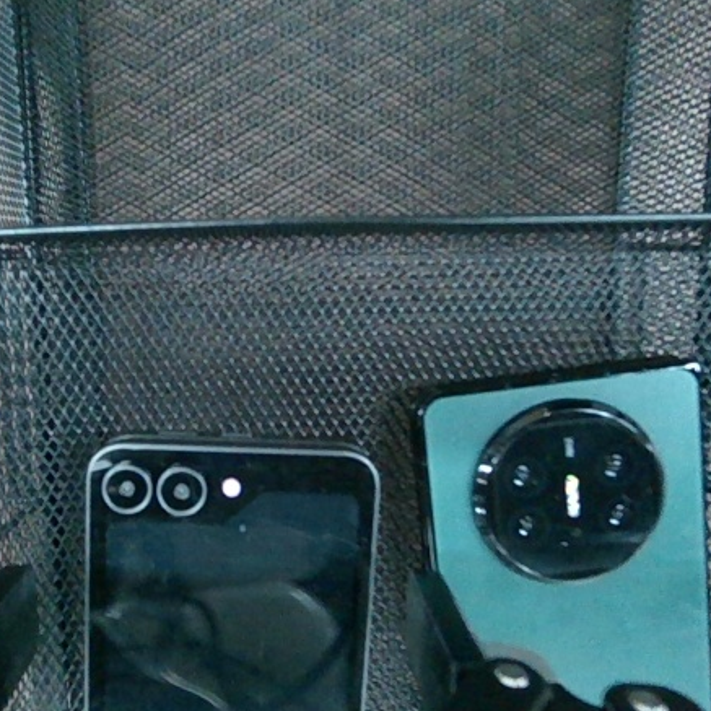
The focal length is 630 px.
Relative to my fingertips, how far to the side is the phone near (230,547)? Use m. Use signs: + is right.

0.001

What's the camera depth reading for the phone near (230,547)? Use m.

0.158

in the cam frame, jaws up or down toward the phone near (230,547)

up

